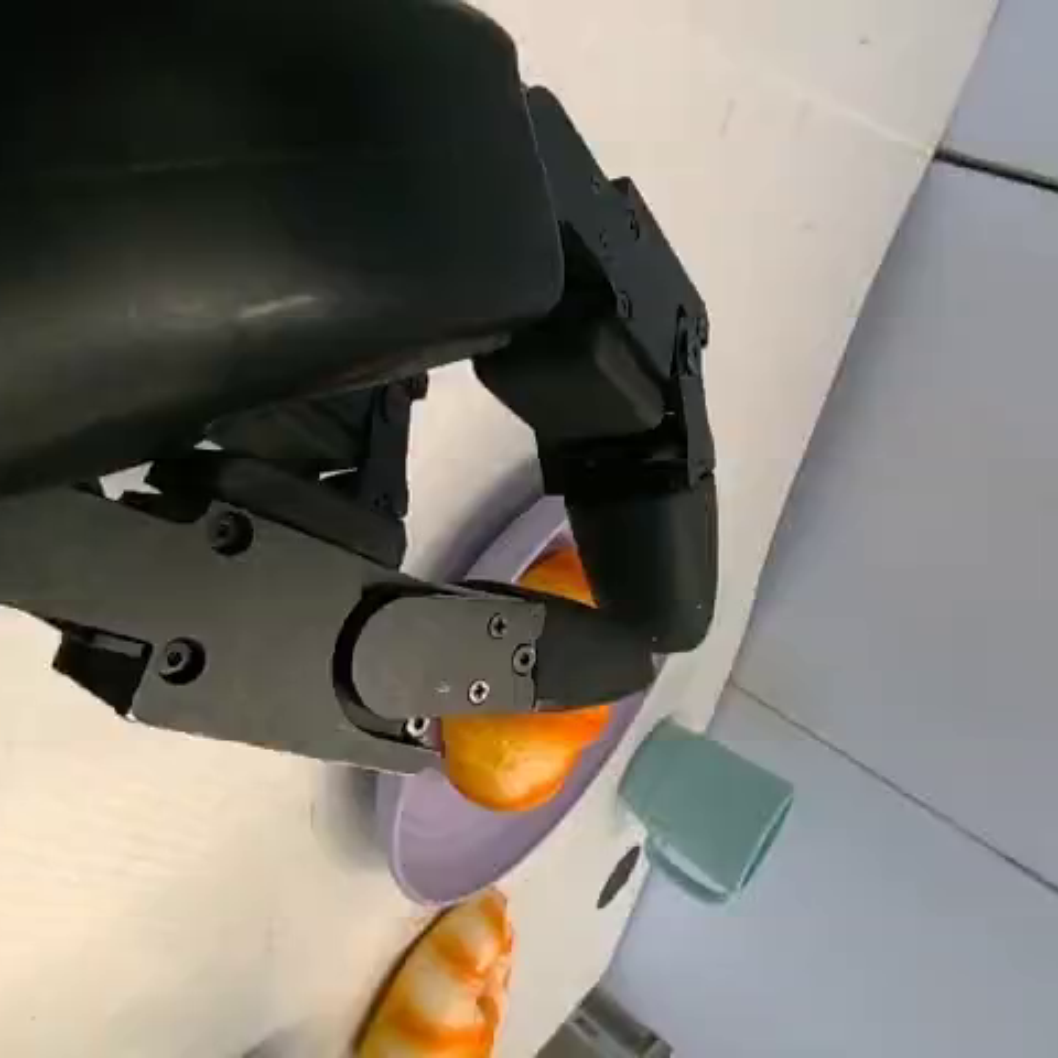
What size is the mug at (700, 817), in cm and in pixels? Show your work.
True size ≈ 9.6 cm
Endpoints: (625, 775), (765, 853)
Size in the image = √((765 − 625)² + (853 − 775)²) = 160 px
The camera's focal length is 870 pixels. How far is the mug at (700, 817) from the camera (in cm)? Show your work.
Distance from the camera = focal length × true size ÷ size in the image = 870 × 9.6 ÷ 160 = 52.2 cm
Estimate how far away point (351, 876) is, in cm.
33.0
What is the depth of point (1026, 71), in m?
0.484
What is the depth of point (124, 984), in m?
0.247
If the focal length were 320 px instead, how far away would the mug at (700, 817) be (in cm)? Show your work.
Distance from the camera = focal length × true size ÷ size in the image = 320 × 9.6 ÷ 160 = 19.2 cm
